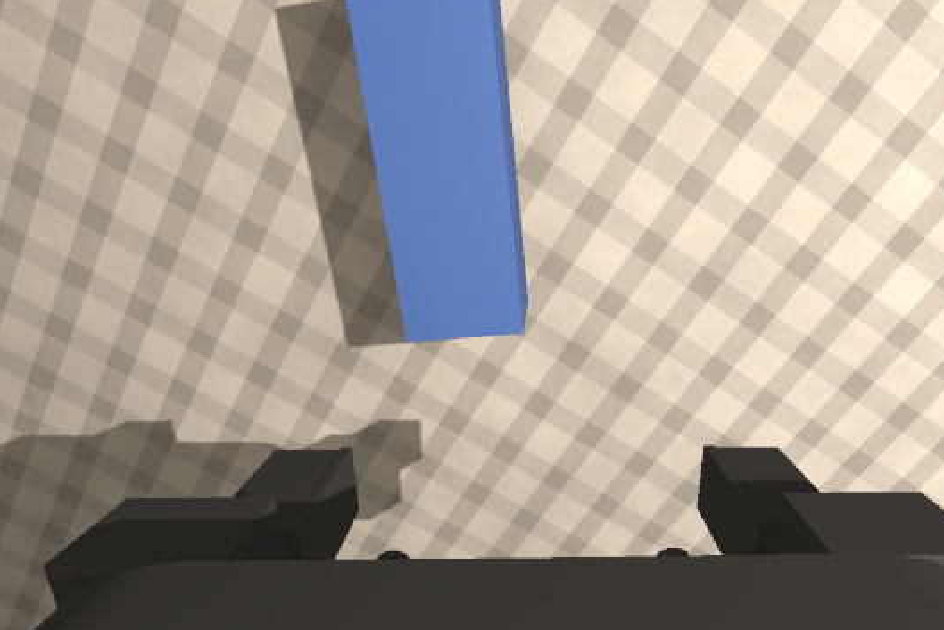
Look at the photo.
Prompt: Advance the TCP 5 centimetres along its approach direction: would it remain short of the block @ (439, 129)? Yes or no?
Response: Yes

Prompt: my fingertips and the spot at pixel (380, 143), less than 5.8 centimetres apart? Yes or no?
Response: No

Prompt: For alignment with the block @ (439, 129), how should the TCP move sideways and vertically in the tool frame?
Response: 2.9 centimetres to the left / 7.8 centimetres up

